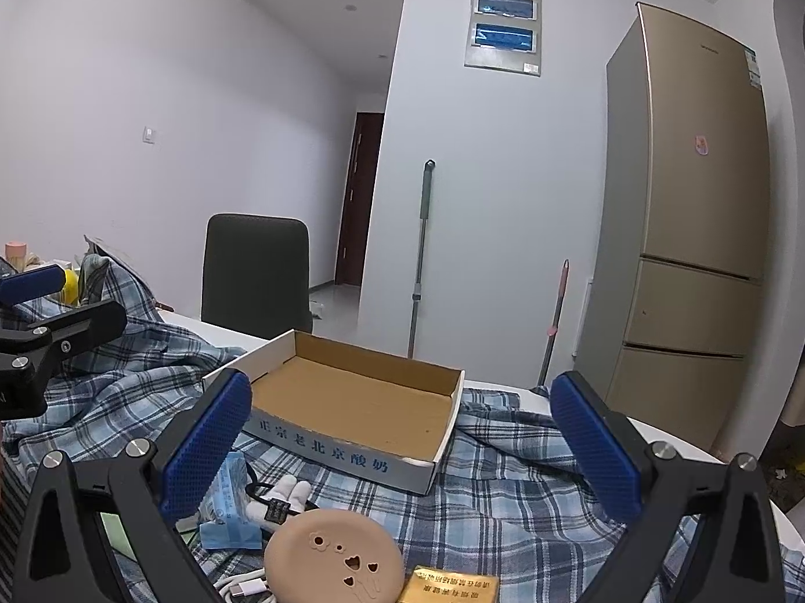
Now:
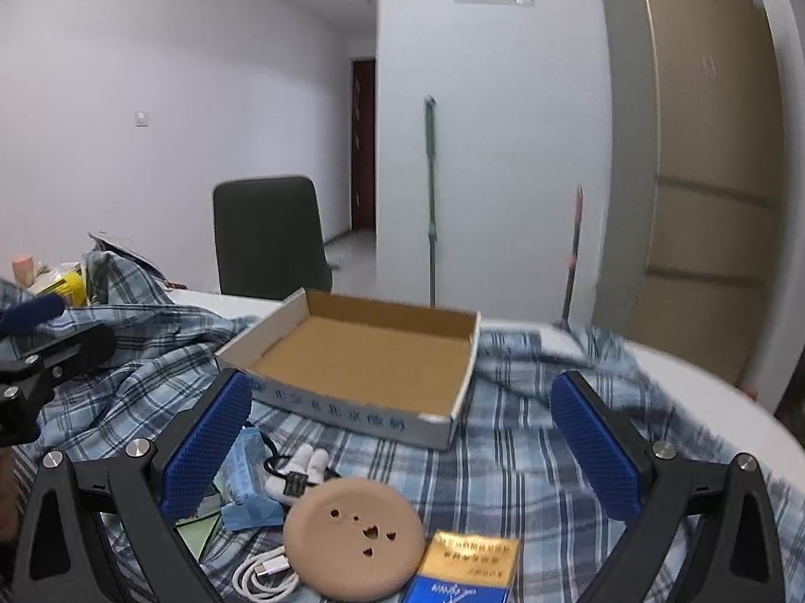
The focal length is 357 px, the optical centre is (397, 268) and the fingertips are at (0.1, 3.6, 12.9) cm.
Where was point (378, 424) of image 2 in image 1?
[360, 464]
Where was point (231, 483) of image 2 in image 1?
[213, 502]
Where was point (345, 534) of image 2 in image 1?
[327, 562]
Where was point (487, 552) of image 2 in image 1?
[467, 588]
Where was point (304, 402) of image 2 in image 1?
[288, 435]
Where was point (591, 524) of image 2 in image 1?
[566, 568]
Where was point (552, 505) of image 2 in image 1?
[528, 550]
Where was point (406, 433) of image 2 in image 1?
[387, 475]
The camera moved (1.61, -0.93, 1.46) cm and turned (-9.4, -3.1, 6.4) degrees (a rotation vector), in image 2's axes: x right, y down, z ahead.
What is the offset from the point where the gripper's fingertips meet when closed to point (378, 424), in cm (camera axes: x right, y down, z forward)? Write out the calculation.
In image 1: (360, 464)
Lens distortion: too large to triangulate
Depth ≈ 27.4 cm
Right of the camera ≈ -1.6 cm
Down from the camera ≈ 12.8 cm
From the fingertips = (right, down, depth) − fingertips = (-1.6, 12.8, 27.4) − (0.1, 3.6, 12.9) = (-1.7, 9.2, 14.5) cm
Between the fingers? no
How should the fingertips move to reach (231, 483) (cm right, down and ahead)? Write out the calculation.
In image 1: (213, 502)
Lens distortion: too large to triangulate
Depth ≈ 18.2 cm
Right of the camera ≈ -10.8 cm
Down from the camera ≈ 13.9 cm
From the fingertips = (right, down, depth) − fingertips = (-10.8, 13.9, 18.2) − (0.1, 3.6, 12.9) = (-10.9, 10.3, 5.3) cm
Between the fingers? no
